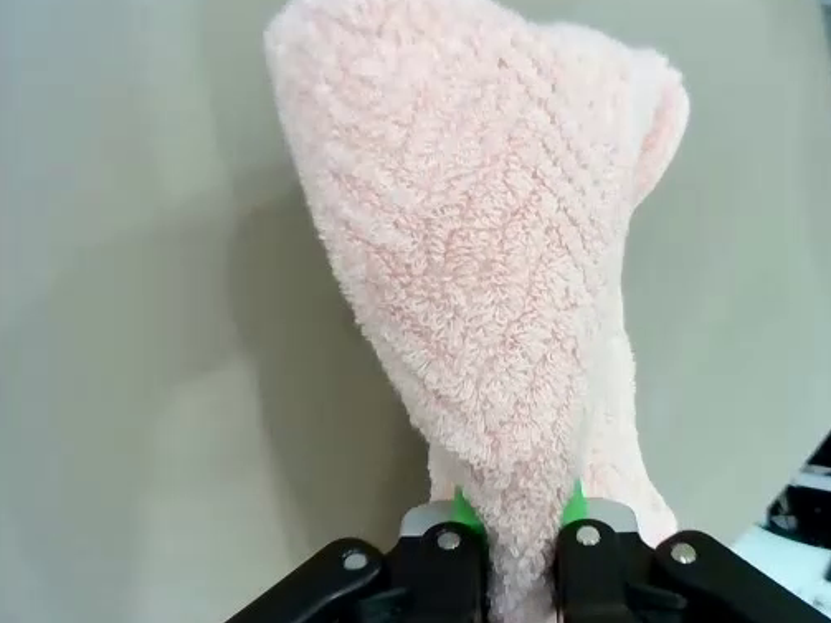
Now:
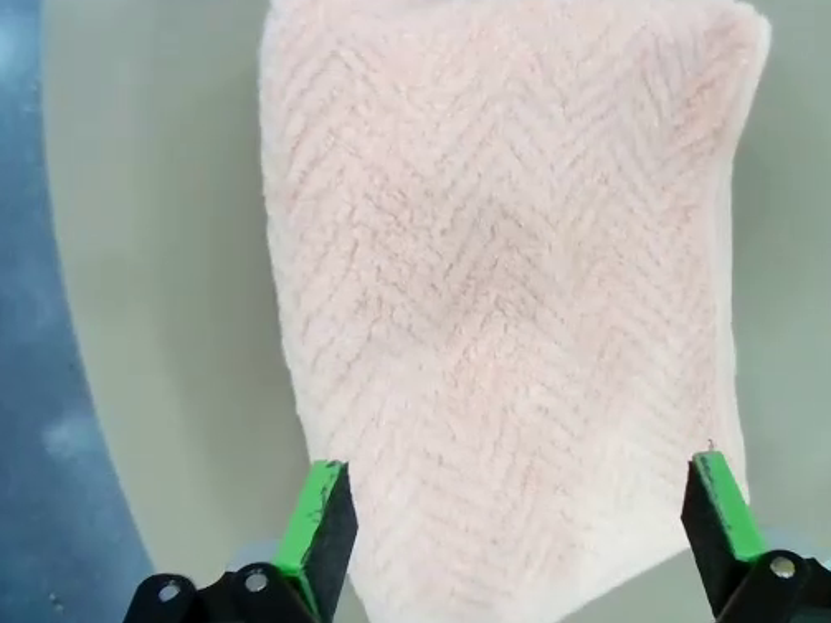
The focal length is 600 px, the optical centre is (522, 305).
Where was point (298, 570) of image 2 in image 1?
on the gripper
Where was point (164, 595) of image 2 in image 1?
on the gripper
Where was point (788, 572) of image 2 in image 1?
on the gripper
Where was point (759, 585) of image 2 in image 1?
on the gripper
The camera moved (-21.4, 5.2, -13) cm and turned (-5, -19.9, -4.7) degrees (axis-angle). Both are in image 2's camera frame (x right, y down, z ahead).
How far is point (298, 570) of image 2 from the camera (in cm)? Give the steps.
Match in image 1: it moves with the camera, so can't triangulate
Depth by eye ≈ 10.1 cm
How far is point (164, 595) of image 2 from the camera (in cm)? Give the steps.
Match in image 1: it moves with the camera, so can't triangulate
Depth by eye ≈ 8.6 cm
